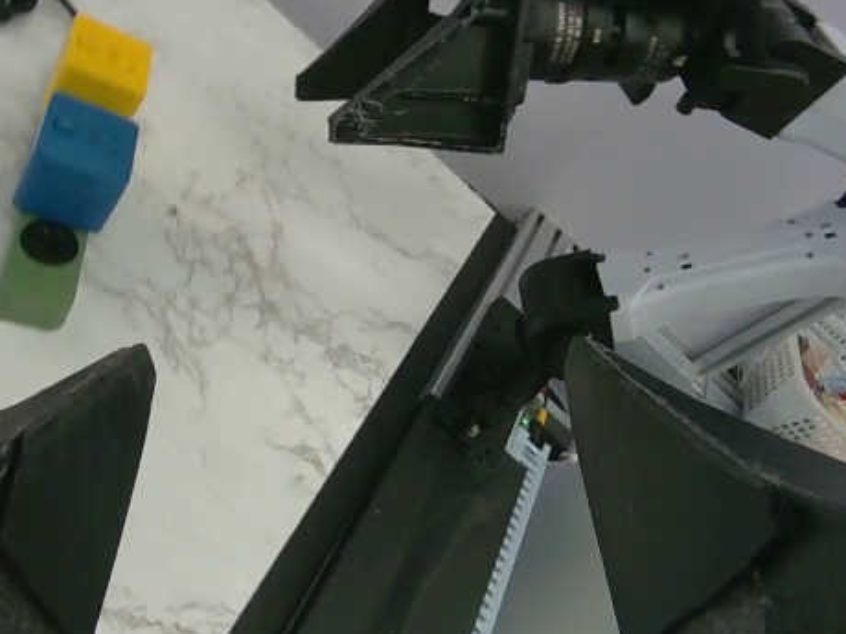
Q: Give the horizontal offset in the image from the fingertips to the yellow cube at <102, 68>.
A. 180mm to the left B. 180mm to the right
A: A
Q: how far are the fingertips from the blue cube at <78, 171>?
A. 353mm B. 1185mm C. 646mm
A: A
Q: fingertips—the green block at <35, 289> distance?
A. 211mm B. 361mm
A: B
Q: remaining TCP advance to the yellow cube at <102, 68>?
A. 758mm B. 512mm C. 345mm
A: C
